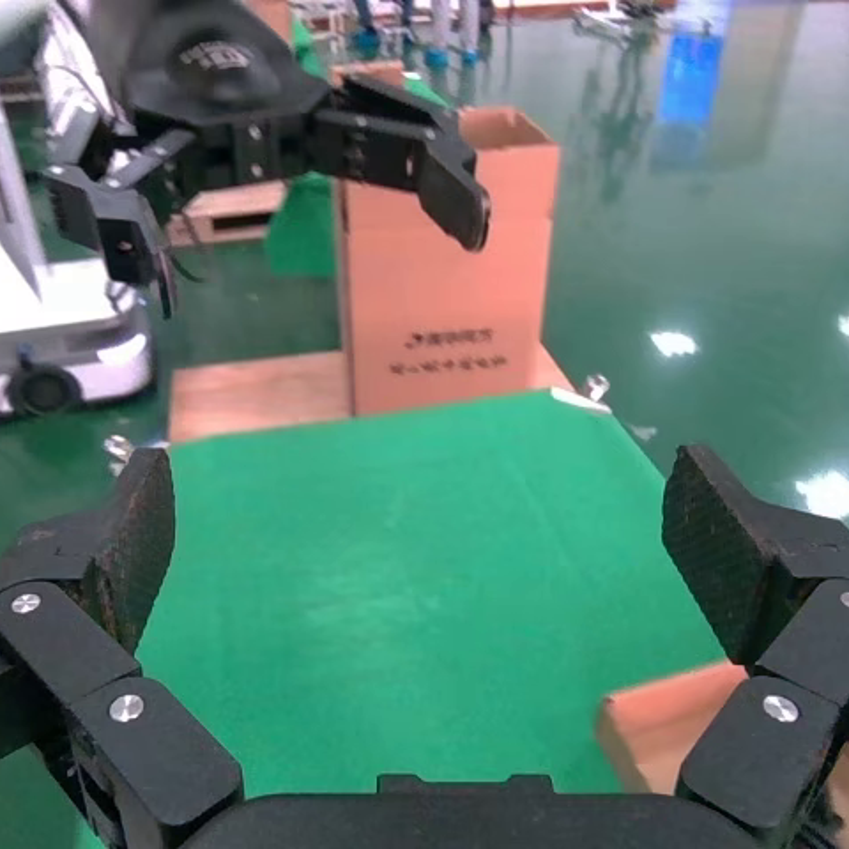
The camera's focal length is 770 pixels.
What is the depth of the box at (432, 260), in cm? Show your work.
True size ~ 37.8 cm
Endpoints: (338, 267), (549, 252)
Size in pixels = sqrt((549 - 338)**2 + (267 - 252)**2) = 212 px
Depth = focal length * true size / size in pixels = 770 * 37.8 / 212 = 137.3 cm
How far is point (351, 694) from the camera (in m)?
0.624
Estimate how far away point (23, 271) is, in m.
1.912
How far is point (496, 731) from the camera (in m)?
0.592
